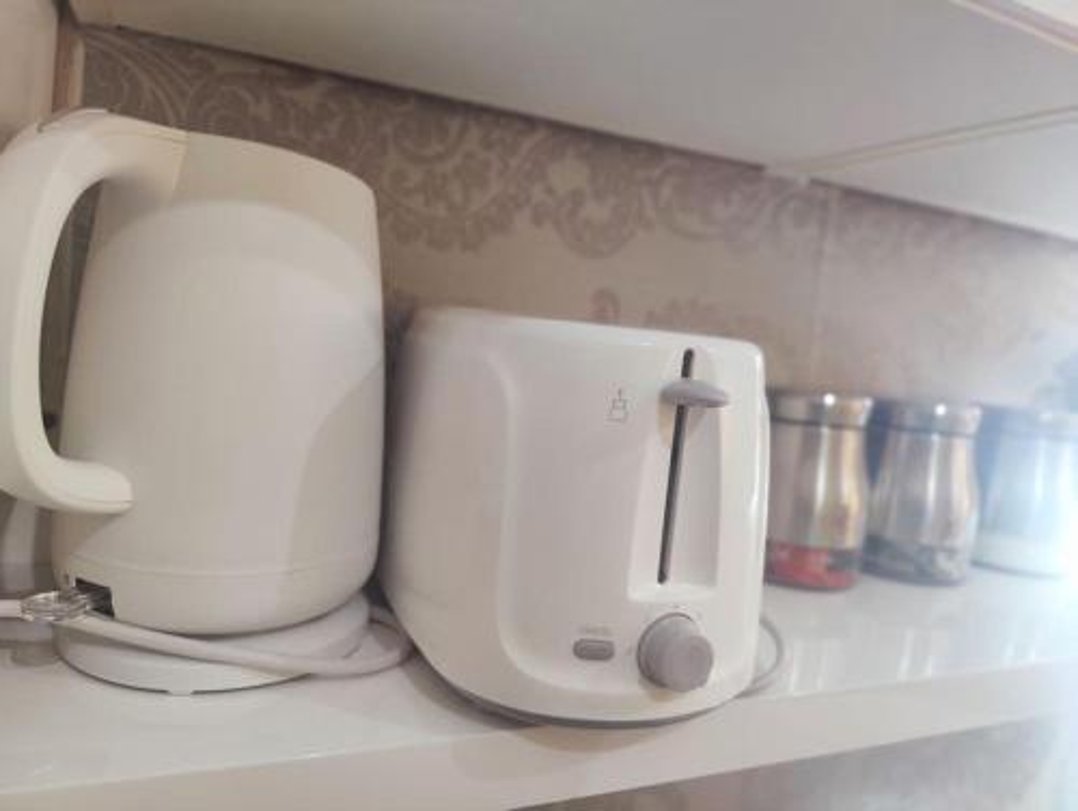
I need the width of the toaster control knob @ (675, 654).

roughly 0.035 m

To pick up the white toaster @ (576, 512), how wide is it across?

roughly 0.189 m

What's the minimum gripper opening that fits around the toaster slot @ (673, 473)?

roughly 0.005 m

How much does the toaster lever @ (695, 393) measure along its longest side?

roughly 0.030 m

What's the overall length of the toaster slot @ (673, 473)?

roughly 0.107 m

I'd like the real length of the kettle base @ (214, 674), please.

roughly 0.138 m

